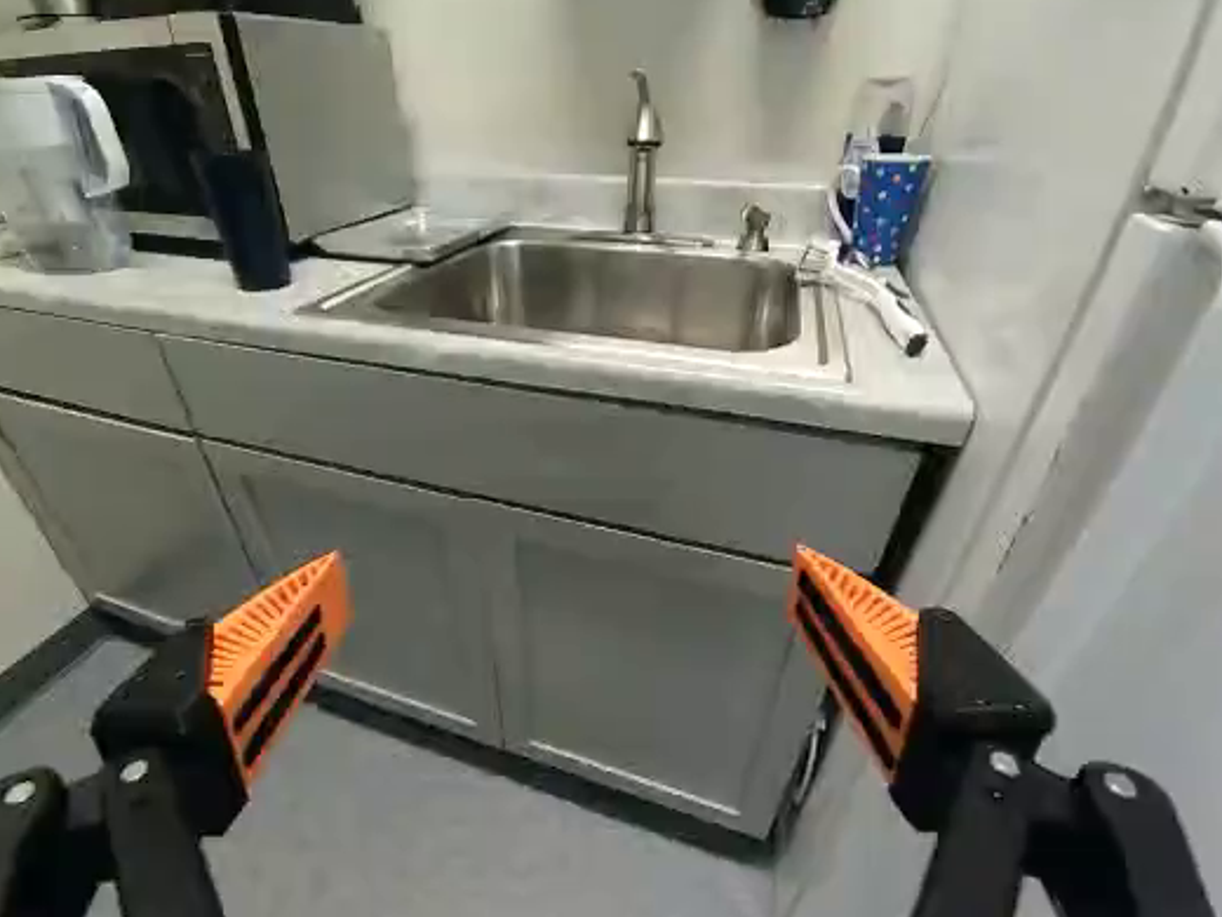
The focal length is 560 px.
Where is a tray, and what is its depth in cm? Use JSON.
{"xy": [410, 238], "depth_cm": 93.5}
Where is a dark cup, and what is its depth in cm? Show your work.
Pixel: (247, 224)
Edges: (219, 229), (279, 209)
Size in pixels = √((279 - 219)² + (229 - 209)²) = 63 px
Physical size ≈ 7.6 cm
Depth = focal length · physical size / size in pixels = 560 · 7.6 / 63 = 67.6 cm
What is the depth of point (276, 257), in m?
0.735
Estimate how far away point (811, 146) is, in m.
0.887
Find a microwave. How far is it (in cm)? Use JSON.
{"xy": [320, 104], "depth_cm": 87.0}
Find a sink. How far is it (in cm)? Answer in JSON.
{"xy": [616, 292], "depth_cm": 92.9}
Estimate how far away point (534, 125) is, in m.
1.002
